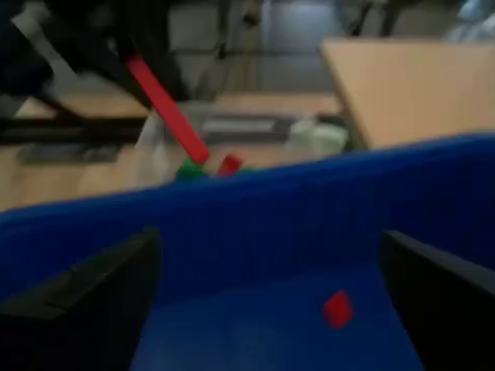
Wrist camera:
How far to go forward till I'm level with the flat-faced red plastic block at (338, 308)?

approximately 250 millimeters

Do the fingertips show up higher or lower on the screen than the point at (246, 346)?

higher

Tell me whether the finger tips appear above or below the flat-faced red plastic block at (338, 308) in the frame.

above

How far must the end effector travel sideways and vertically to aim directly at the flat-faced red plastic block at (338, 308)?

110 millimeters to the right, 242 millimeters down

